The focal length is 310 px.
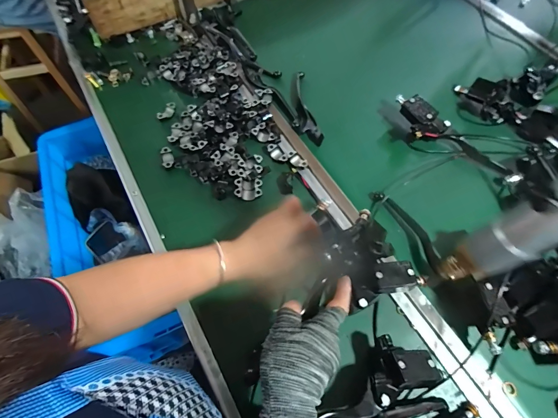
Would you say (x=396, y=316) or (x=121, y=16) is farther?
(x=121, y=16)

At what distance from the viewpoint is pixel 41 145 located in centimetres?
73.9

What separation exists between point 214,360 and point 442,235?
1.261ft

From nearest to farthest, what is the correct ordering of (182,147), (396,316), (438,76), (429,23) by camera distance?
(396,316) → (182,147) → (438,76) → (429,23)

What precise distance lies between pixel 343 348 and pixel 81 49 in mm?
793

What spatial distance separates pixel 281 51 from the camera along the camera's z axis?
0.70 m

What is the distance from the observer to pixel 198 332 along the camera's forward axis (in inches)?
16.56

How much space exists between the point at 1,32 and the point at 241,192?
129.9 cm

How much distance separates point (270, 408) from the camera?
0.27 metres

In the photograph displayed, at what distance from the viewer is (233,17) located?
73.3 centimetres

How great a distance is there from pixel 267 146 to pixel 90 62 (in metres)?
0.45

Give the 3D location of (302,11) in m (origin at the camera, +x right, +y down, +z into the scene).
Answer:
(0.056, -0.480, 0.747)

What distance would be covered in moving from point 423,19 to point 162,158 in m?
0.69

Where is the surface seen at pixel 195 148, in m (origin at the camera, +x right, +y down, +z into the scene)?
(-0.148, -0.106, 0.542)

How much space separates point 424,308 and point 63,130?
87.3cm

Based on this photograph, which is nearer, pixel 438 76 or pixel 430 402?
pixel 430 402

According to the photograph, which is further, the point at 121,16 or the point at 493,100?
the point at 121,16

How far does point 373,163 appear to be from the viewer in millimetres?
554

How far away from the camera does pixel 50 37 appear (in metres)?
1.26

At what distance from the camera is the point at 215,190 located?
51.5 centimetres

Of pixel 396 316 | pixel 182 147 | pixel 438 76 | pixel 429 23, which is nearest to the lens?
pixel 396 316

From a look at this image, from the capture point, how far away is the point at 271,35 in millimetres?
717

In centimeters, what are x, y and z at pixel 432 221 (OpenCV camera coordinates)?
(24.7, 2.0, 49.4)
